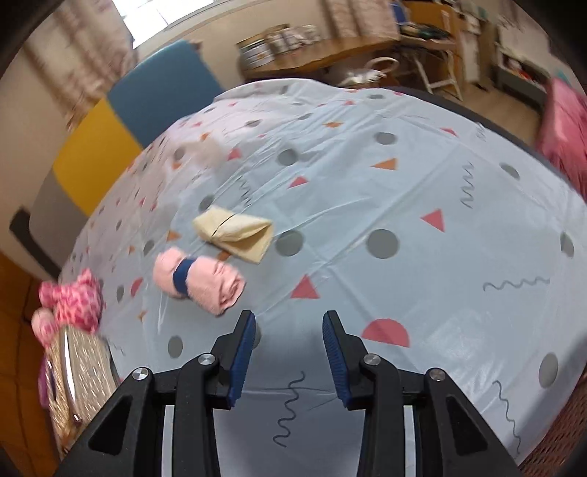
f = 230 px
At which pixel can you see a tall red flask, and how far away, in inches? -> Not visible
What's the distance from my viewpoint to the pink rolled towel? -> 8.1 inches
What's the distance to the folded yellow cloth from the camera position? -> 8.6 inches
